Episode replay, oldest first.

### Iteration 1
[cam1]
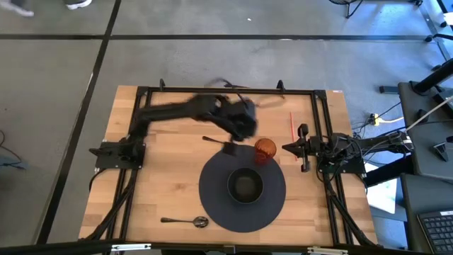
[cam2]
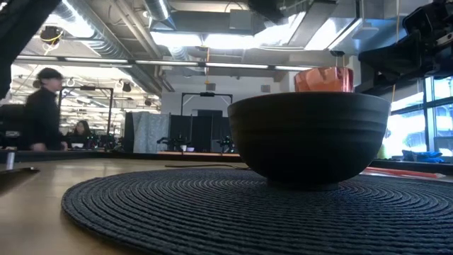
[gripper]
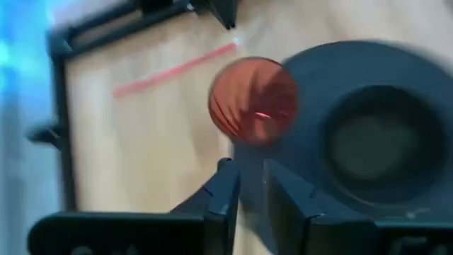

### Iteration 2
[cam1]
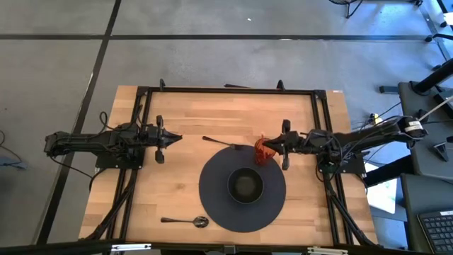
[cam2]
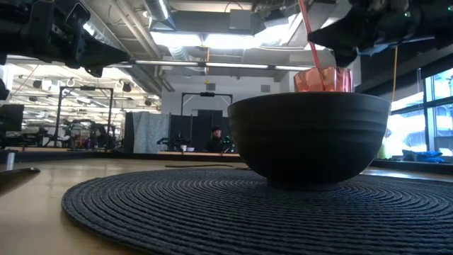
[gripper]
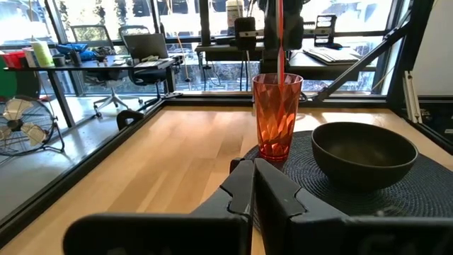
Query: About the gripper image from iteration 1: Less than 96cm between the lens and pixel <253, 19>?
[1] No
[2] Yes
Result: 2
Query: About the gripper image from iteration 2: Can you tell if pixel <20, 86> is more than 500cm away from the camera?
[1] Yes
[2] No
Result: 2
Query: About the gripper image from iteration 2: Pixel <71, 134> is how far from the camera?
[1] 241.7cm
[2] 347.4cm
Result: 1
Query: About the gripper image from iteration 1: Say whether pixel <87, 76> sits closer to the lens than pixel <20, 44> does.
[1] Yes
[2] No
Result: 1
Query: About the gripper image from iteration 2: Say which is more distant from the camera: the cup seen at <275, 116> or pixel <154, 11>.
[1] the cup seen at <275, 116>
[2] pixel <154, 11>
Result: 2
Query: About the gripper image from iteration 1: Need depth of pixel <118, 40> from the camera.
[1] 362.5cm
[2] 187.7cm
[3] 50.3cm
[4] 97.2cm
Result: 3
